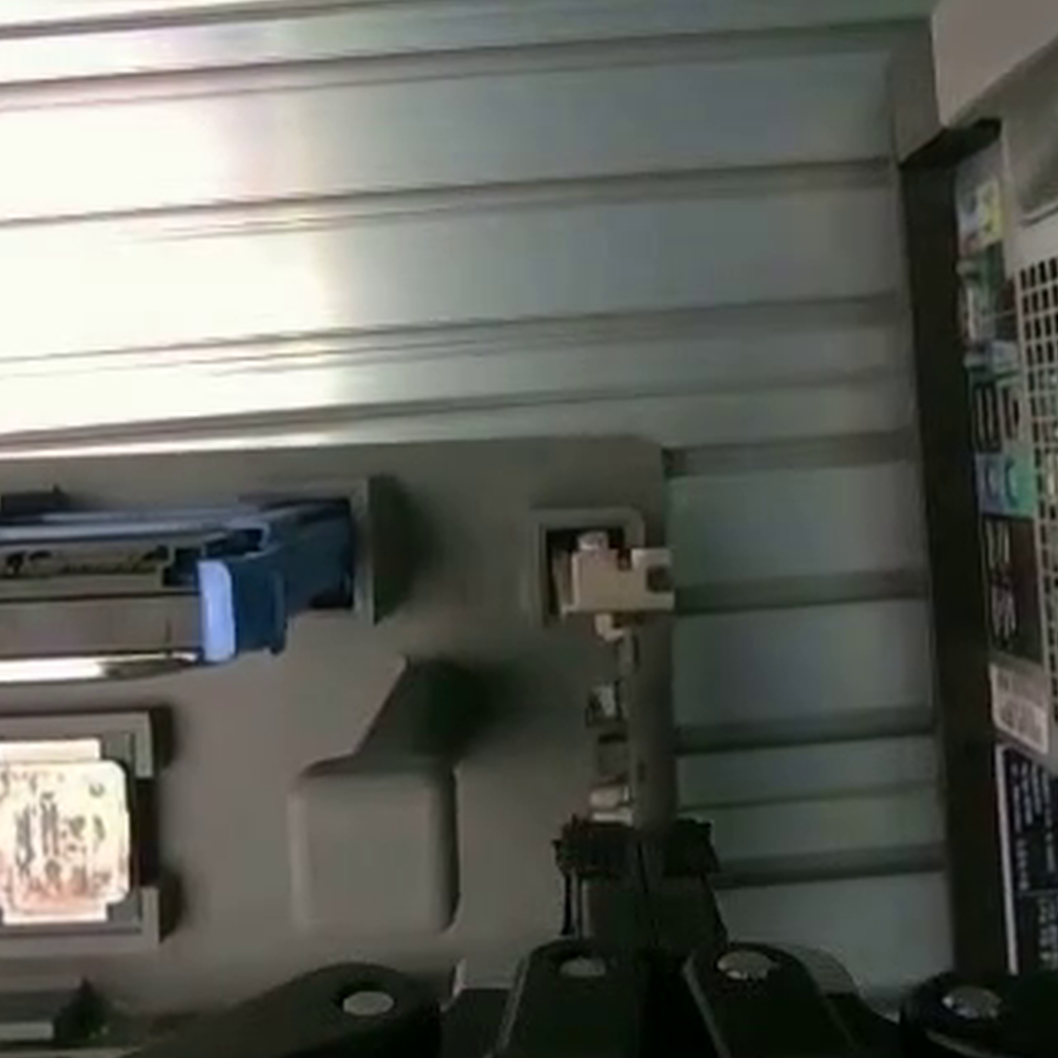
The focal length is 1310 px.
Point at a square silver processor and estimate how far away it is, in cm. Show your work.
Location: (51, 854)
Edges: (46, 743), (53, 925)
Size in the image = √((53 - 46)² + (925 - 743)²) = 182 px
Physical size ≈ 4.9 cm
Distance from the camera = focal length · physical size / size in the image = 1310 · 4.9 / 182 = 35.3 cm
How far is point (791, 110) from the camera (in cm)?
37.5
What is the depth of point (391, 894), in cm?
22.6
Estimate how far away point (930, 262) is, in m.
0.355
